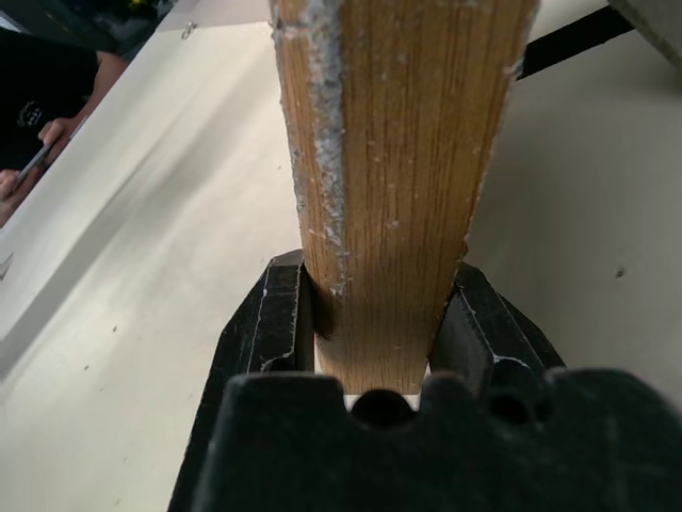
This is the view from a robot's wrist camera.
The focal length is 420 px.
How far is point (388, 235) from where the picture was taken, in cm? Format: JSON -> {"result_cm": 6.6}
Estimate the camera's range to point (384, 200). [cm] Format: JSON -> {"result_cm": 6.2}
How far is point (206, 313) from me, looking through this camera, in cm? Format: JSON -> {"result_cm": 20.6}
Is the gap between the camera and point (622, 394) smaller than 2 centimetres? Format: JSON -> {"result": false}
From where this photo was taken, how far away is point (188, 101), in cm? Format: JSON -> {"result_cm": 36.9}
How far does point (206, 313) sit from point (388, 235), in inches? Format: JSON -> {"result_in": 6.3}
